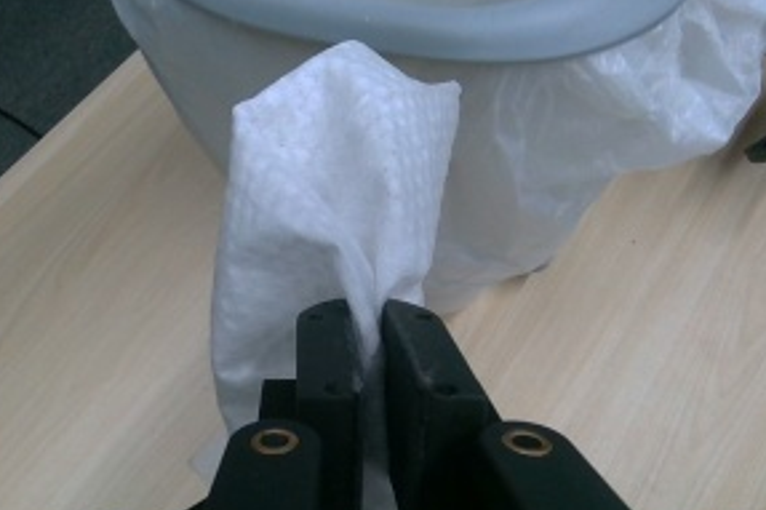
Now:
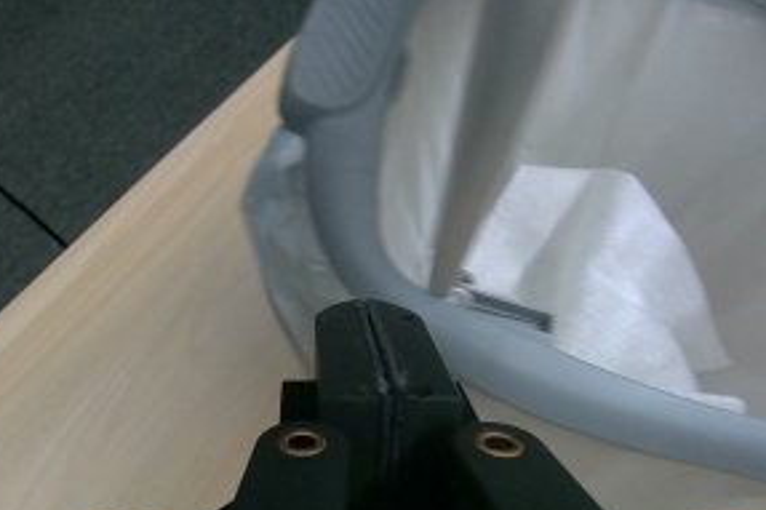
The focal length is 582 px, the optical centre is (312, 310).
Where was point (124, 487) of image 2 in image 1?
[101, 293]
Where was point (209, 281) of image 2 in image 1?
[178, 137]
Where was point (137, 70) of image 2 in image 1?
hidden
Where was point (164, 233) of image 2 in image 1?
[141, 101]
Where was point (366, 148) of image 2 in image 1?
out of view
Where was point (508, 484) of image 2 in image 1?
on the gripper
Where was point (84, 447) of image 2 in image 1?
[71, 265]
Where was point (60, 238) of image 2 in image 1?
hidden
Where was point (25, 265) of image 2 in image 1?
hidden
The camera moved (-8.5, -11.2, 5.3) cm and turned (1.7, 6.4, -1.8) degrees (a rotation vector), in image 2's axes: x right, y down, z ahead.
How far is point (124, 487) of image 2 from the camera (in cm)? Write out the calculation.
In image 1: (101, 293)
Lens distortion: small
Corrected for the turn = (101, 293) rotated by (-1.7, -6.4, 1.8) degrees = (25, 302)
Shift in y = 302 - 487 = -185 px
Pixels from centre = 302 - 310 = -8 px
Depth = (focal length · move down - pixels from centre · move ahead) / shift = (582 · (-11.2) - (-8) · 5.3) / (-185) = (-6518.4 - (-42.4)) / (-185) = -6476 / (-185) = 35.0 cm
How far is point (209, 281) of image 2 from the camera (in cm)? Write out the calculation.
In image 1: (178, 137)
Lens distortion: small
Corrected for the turn = (178, 137) rotated by (-1.7, -6.4, 1.8) degrees = (114, 145)
Shift in y = 145 - 281 = -136 px
Pixels from centre = 145 - 310 = -165 px
Depth = (focal length · move down - pixels from centre · move ahead) / shift = (582 · (-11.2) - (-165) · 5.3) / (-136) = (-6518.4 - (-874.5)) / (-136) = -5643.9 / (-136) = 41.5 cm
